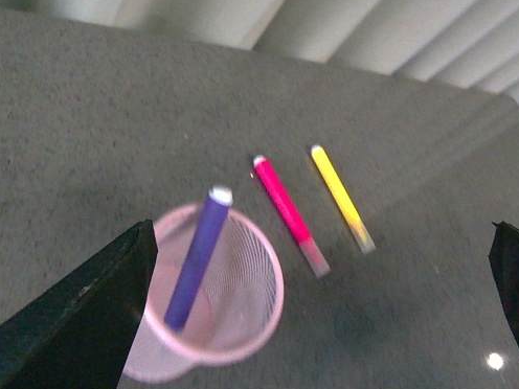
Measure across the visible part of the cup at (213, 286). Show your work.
Physical span ≈ 9.1 cm
Endpoints: (197, 365), (230, 209)
Span in the image = √((230 - 197)² + (365 - 209)²) = 159 px
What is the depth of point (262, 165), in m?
0.44
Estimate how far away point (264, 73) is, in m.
0.55
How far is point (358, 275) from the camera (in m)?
0.44
